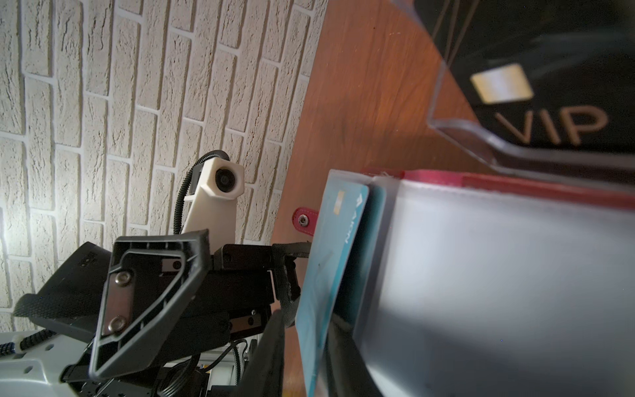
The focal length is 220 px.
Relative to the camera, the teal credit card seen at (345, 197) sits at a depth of 91 millimeters.
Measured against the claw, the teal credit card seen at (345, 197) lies right.
